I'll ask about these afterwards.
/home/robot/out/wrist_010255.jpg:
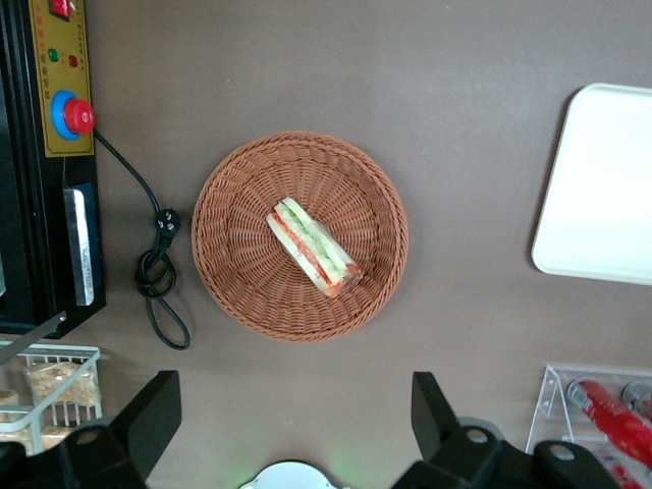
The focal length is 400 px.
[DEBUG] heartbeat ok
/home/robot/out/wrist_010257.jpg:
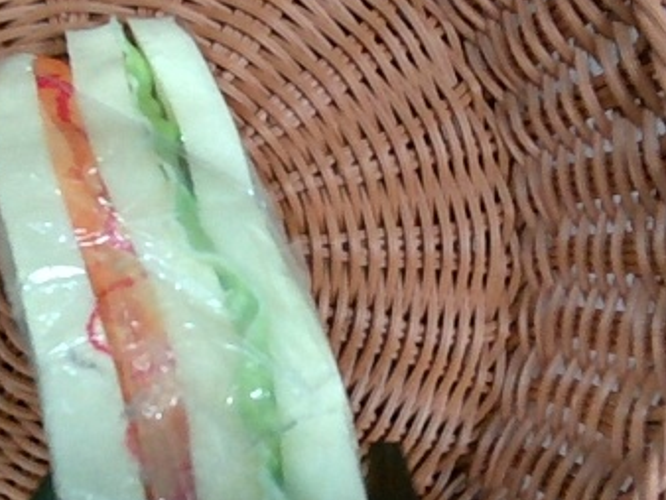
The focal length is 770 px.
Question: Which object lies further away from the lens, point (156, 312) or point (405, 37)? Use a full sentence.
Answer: Measured from the camera, the farther of point (156, 312) and point (405, 37) is point (405, 37).

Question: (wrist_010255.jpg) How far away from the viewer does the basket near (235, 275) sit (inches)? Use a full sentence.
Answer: The basket near (235, 275) is at a depth of 23.0 in.

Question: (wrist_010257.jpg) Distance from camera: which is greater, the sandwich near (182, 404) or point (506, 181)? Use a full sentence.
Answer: For the sandwich near (182, 404) versus point (506, 181), the deeper object is point (506, 181).

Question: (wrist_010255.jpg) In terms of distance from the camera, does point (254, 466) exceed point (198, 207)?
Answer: yes

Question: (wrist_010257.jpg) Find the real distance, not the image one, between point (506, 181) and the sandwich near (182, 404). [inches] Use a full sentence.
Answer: The actual distance between point (506, 181) and the sandwich near (182, 404) is close to 4.6 in.

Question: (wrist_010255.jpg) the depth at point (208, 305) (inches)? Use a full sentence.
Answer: Point (208, 305) lies at roughly 24.4 in from the camera.

